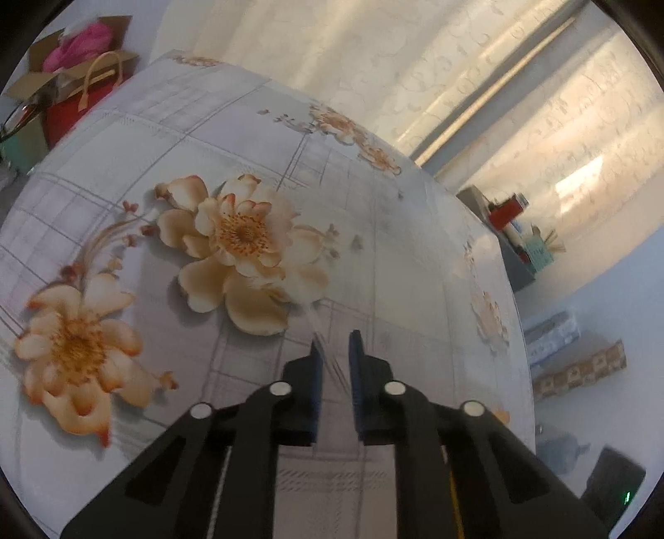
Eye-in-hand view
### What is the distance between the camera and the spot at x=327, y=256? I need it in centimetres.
Somewhere near 19 centimetres.

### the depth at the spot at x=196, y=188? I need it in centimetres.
I'd estimate 15 centimetres.

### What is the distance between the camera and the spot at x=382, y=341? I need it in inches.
Approximately 7 inches.

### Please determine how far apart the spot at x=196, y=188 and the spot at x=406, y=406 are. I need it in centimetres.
I'd say 18 centimetres.

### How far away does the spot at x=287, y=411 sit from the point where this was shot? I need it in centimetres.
About 7 centimetres.

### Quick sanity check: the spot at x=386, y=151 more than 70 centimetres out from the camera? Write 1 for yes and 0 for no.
0

